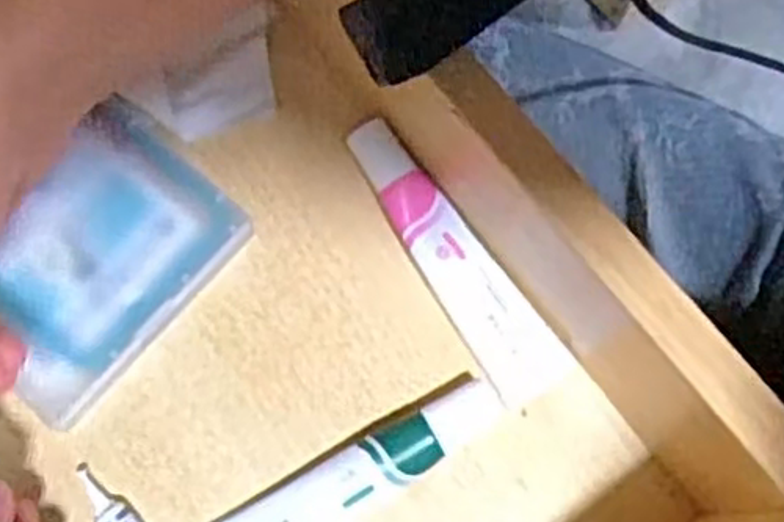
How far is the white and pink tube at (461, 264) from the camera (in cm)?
38.3
